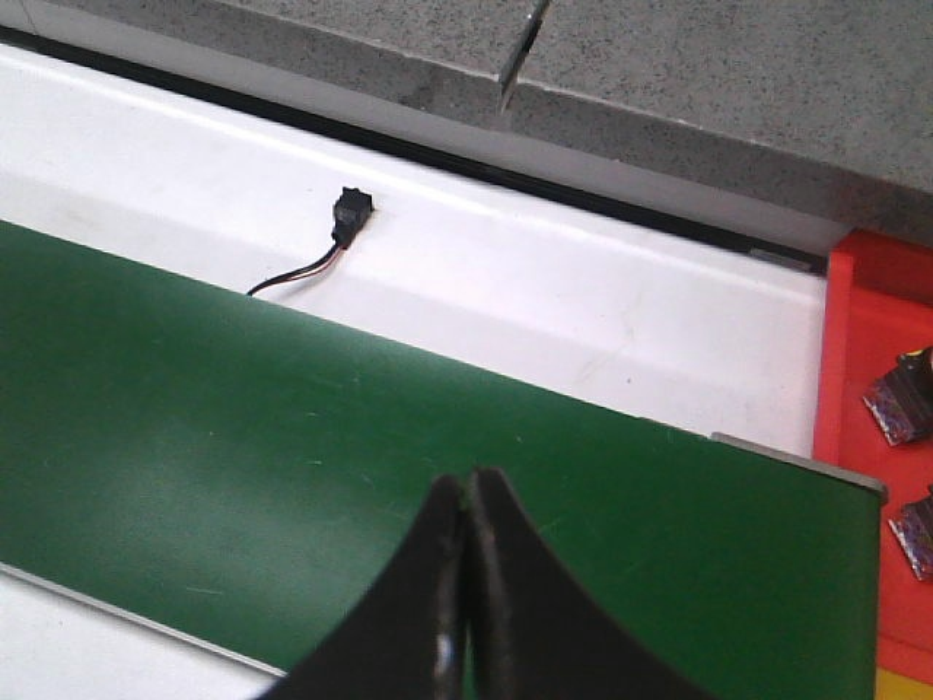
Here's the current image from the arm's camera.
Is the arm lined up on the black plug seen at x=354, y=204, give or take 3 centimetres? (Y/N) N
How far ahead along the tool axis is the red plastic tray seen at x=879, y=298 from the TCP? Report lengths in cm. 31.7 centimetres
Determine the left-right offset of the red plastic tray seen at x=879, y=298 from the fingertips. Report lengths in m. 0.254 metres to the right
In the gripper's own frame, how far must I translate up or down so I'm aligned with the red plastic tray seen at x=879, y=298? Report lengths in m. 0.062 metres down
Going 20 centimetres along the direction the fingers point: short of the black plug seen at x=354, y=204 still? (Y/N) Y
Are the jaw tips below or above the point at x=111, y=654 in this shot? above
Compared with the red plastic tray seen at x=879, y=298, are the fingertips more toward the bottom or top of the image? bottom
